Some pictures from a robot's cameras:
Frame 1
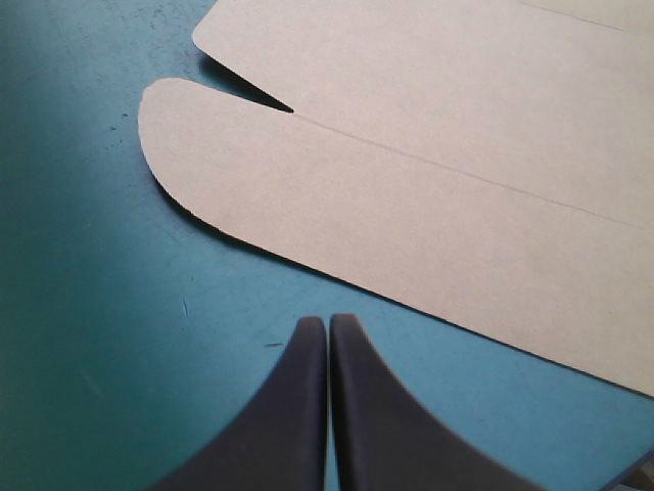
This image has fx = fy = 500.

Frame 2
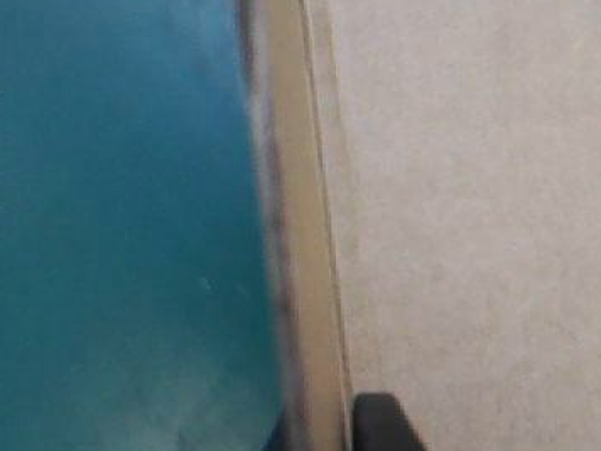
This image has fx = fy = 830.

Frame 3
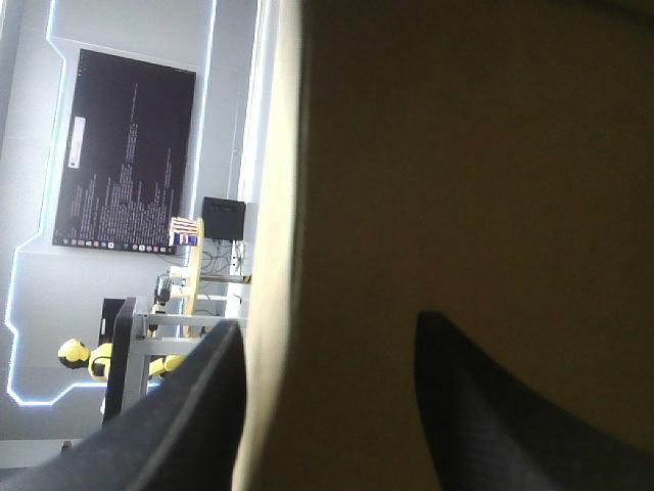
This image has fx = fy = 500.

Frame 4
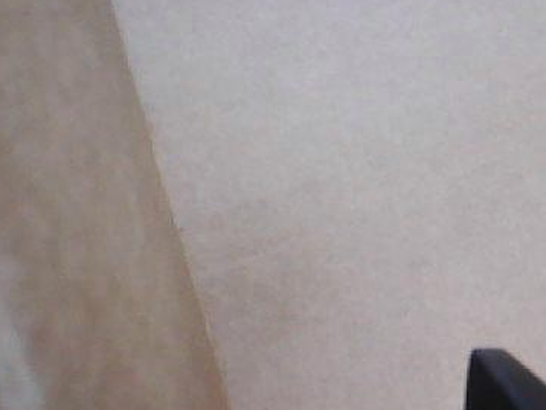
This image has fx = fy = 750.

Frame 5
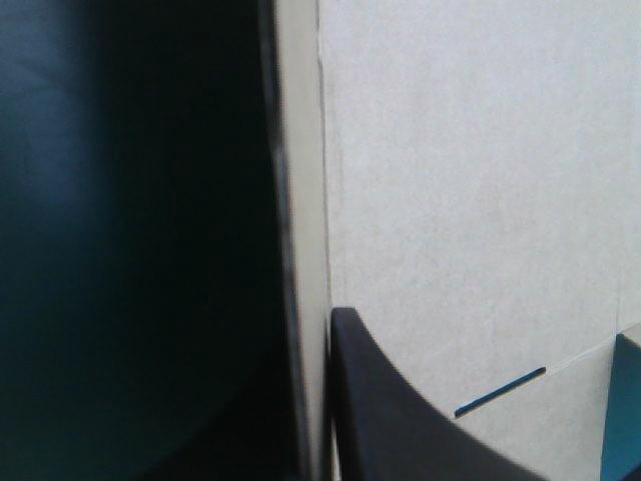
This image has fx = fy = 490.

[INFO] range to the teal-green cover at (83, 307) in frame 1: 0.263 m.
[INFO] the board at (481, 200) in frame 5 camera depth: 0.200 m.
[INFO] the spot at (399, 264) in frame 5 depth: 0.182 m.
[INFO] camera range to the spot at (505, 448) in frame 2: 0.212 m.
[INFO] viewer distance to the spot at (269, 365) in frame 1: 0.253 m.
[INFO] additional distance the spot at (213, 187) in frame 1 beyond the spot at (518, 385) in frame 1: 0.054 m.
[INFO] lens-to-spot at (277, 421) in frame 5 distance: 0.072 m.
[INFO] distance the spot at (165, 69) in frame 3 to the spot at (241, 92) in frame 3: 0.859 m.
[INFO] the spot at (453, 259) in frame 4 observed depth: 0.172 m.
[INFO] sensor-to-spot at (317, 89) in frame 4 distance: 0.158 m.
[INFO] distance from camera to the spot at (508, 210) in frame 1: 0.318 m.
